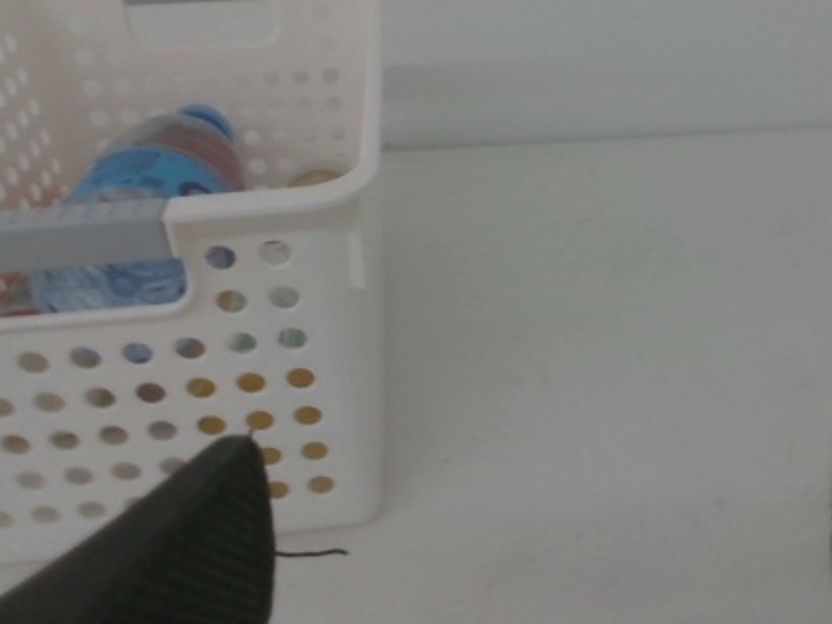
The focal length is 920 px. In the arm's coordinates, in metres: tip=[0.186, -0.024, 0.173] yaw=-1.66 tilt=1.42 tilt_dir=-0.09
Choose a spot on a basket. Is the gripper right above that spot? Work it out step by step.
Basket: at (43, 410)
Spot straight below the gripper: below the image
Offset right in the image ≈ -0.152 m
Offset up in the image ≈ 0.138 m
Image right, in the arm's axes = (cos(yaw), sin(yaw)) = (cos(-1.66), sin(-1.66)) = (-0.089, -0.996)
Image up, in the arm's axes = (-sin(yaw), cos(yaw)) = (0.996, -0.089)
Move = offset right × image right + offset up × image up = -0.152 × (-0.089, -0.996) + 0.138 × (0.996, -0.089) = (0.151, 0.139) m
Goal = tip + move = (0.186, -0.024) + (0.151, 0.139) = (0.337, 0.115) m
Distance to move = √(0.151² + 0.139²) = 0.205 m
Lined up (within 0.02 m)? 0.205 ≥ 0.02, so no
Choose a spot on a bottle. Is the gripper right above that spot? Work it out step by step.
Bottle: at (170, 160)
Spot straight below the gripper: below the image
Offset right in the image ≈ -0.151 m
Offset up in the image ≈ 0.272 m
Image right, in the arm's axes = (cos(yaw), sin(yaw)) = (cos(-1.66), sin(-1.66)) = (-0.089, -0.996)
Image up, in the arm's axes = (-sin(yaw), cos(yaw)) = (0.996, -0.089)
Move = offset right × image right + offset up × image up = -0.151 × (-0.089, -0.996) + 0.272 × (0.996, -0.089) = (0.284, 0.126) m
Goal = tip + move = (0.186, -0.024) + (0.284, 0.126) = (0.470, 0.102) m
Distance to move = √(0.284² + 0.126²) = 0.311 m
Lined up (within 0.02 m)? 0.311 ≥ 0.02, so no
